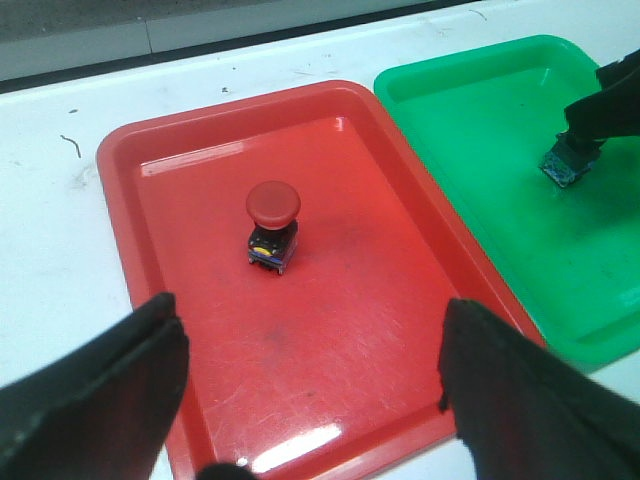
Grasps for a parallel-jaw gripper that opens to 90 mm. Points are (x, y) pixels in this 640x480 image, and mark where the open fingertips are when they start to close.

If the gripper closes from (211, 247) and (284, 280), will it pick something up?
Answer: No

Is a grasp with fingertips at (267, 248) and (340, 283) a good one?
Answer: No

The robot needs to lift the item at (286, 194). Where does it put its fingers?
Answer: [[233, 224], [313, 225]]

